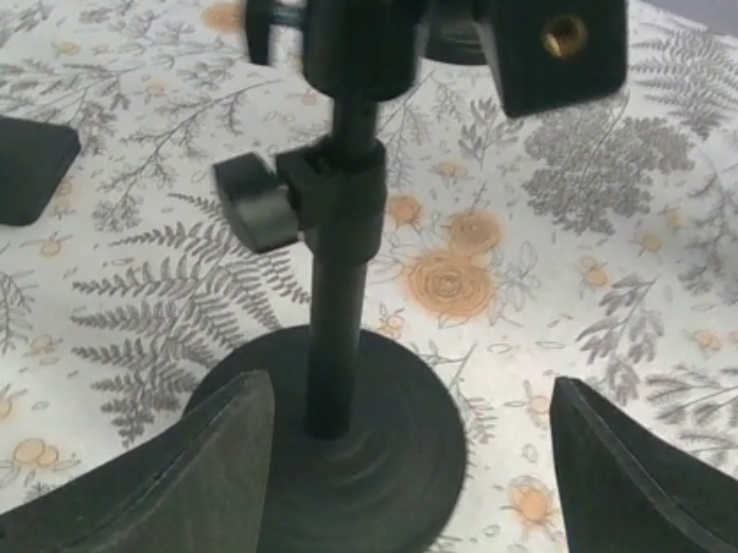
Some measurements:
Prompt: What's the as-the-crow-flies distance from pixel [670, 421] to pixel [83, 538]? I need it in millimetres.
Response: Estimated: 303 millimetres.

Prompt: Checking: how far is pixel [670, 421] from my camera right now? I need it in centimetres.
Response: Estimated at 32.7 centimetres.

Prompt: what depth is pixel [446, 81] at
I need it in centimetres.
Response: I'd estimate 49.5 centimetres.

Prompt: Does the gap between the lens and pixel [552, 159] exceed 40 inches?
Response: No

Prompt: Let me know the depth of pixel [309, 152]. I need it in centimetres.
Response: I'd estimate 19.3 centimetres.

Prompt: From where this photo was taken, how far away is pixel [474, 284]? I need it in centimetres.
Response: Maybe 37.4 centimetres.

